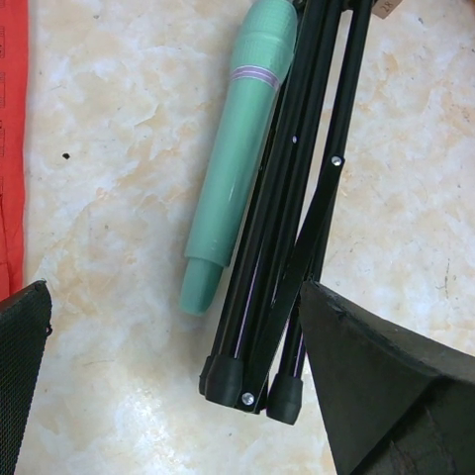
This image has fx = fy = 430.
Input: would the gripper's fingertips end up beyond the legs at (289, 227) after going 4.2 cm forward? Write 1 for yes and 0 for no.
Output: 0
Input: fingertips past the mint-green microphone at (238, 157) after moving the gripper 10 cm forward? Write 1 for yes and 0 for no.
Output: 0
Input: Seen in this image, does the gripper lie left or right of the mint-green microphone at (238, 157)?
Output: Left.
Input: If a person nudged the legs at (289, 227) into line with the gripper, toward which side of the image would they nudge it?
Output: Left.
